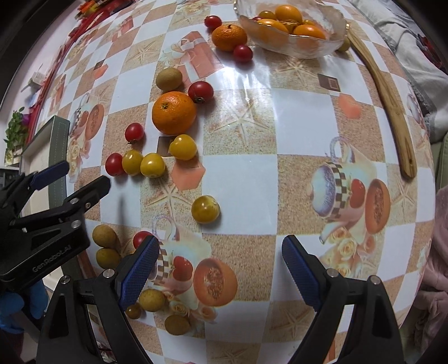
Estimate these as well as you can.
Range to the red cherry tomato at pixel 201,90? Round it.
5 inches from the camera.
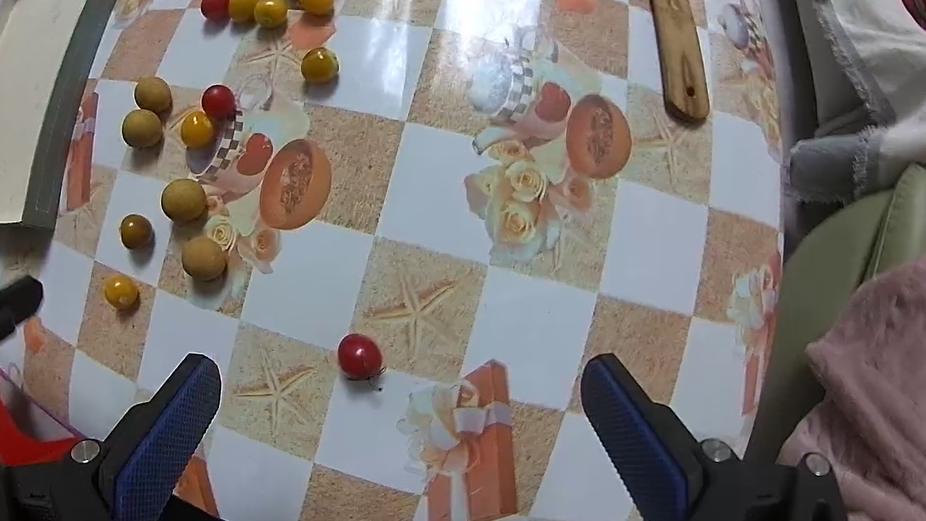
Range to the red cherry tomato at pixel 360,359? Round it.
8 inches from the camera.
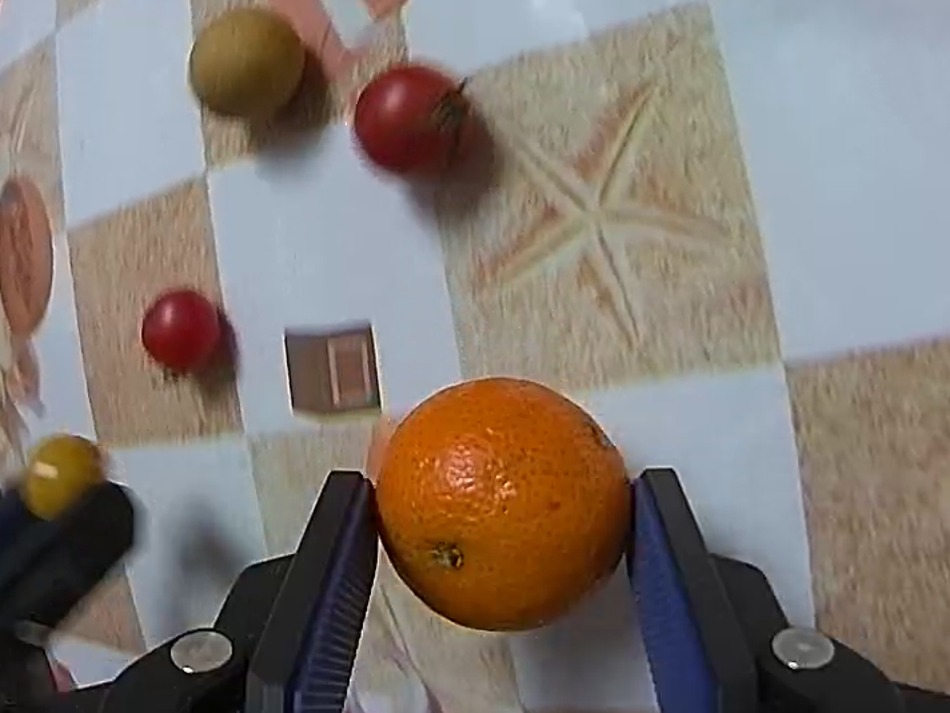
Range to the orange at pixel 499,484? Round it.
4 inches from the camera.
